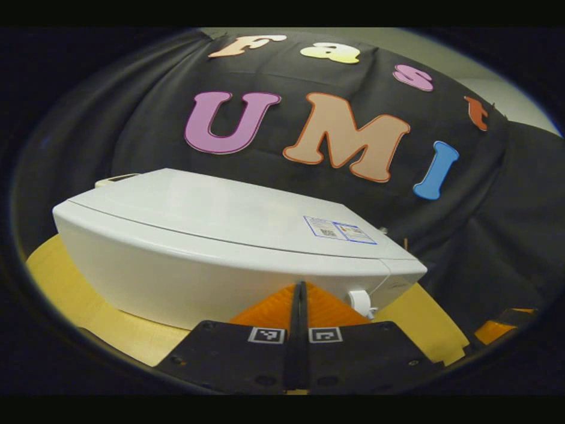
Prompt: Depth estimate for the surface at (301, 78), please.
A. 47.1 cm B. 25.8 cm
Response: A.

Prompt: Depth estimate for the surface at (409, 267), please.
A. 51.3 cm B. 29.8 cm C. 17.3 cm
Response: C.

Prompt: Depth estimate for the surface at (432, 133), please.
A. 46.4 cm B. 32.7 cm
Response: A.

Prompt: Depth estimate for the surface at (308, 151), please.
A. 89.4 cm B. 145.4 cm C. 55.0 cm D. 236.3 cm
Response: C.

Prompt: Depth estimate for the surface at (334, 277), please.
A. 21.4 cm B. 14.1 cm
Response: B.

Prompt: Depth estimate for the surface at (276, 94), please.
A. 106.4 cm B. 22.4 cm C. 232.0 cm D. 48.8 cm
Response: D.

